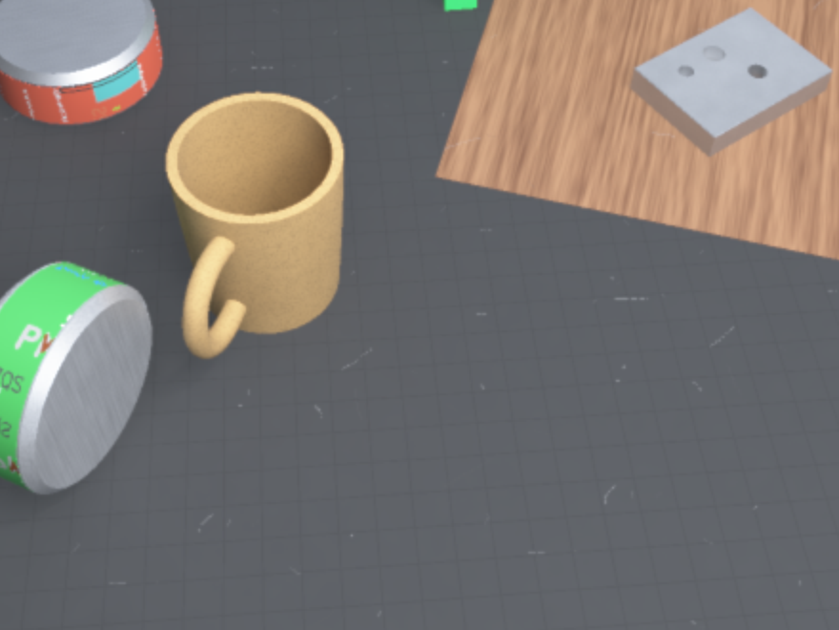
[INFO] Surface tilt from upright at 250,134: 2 deg
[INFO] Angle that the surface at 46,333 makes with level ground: 7 deg
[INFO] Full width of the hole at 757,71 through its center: 1.0 centimetres
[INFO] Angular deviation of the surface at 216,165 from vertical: 3 deg
